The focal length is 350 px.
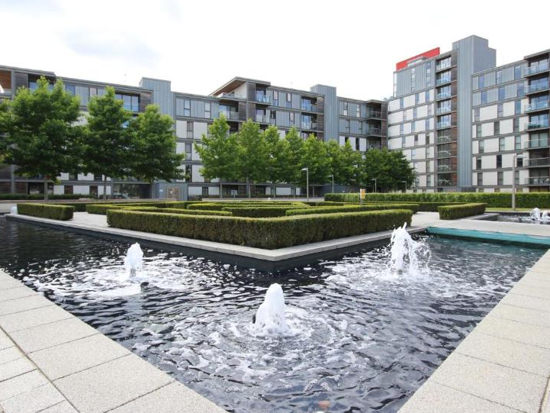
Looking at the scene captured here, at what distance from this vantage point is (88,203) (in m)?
29.8

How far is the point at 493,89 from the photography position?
59814mm

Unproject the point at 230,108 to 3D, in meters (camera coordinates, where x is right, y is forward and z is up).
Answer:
(-7.64, 58.77, 16.62)

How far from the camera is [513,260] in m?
11.0

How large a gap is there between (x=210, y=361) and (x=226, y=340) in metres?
0.63

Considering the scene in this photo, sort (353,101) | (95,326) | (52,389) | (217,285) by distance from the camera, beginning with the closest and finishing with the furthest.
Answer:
1. (52,389)
2. (95,326)
3. (217,285)
4. (353,101)

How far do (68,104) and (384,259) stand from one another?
36381mm

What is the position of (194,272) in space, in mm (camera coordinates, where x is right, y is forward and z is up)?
(-2033, 8752, -1636)

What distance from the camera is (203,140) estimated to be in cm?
4594

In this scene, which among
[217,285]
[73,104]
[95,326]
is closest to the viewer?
[95,326]

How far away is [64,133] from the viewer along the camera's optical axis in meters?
32.3

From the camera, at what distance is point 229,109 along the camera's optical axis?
58673 millimetres

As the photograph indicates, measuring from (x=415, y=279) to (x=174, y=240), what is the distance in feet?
25.2

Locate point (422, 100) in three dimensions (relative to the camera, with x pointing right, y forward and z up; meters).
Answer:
(26.86, 68.95, 19.79)

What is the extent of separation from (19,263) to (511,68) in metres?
68.7

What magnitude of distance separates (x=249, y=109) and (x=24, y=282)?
54.6 metres

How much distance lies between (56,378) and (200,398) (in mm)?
1428

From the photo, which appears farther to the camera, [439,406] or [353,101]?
[353,101]

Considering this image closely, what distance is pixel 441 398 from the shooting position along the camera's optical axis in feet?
10.6

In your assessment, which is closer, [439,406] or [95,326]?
[439,406]

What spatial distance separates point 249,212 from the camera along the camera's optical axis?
17598mm

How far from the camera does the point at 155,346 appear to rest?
4.52 m

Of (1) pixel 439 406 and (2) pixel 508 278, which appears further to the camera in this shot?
(2) pixel 508 278
